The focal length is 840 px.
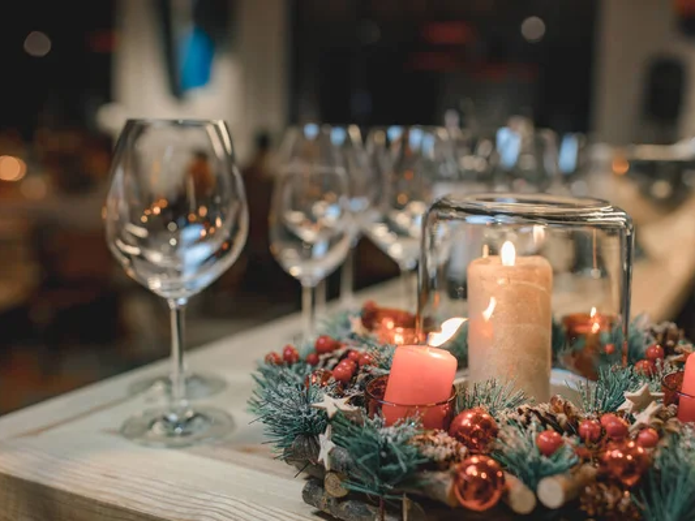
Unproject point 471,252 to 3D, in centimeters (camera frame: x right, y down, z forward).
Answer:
(10, -1, 65)

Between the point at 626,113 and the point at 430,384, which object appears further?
the point at 626,113

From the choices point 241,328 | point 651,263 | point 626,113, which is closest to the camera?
point 651,263

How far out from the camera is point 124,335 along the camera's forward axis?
3.20m

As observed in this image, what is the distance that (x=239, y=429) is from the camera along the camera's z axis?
68 centimetres

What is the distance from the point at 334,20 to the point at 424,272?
5.75 m

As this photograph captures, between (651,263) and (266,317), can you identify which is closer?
(651,263)

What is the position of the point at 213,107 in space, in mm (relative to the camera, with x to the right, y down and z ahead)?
(-961, -1096, 6037)

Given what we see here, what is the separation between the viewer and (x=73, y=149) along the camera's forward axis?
4.34m

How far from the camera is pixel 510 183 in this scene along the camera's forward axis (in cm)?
127

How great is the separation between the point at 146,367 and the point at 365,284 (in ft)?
11.4

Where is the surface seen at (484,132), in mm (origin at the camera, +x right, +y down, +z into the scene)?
(206, -193, 1269)

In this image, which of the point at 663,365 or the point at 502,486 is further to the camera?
the point at 663,365

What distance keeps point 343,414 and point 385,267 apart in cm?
389

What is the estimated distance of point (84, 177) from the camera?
12.1 feet

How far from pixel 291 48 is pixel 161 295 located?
563 cm

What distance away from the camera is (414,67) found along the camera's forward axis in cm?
613

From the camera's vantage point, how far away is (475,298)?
23.8 inches

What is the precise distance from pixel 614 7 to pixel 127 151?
4958 millimetres

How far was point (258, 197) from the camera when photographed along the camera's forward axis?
3616mm

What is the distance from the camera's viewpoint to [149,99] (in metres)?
6.08

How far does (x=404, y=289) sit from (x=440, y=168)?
0.27 meters

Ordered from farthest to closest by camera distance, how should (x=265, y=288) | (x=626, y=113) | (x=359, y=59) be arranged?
(x=359, y=59), (x=626, y=113), (x=265, y=288)
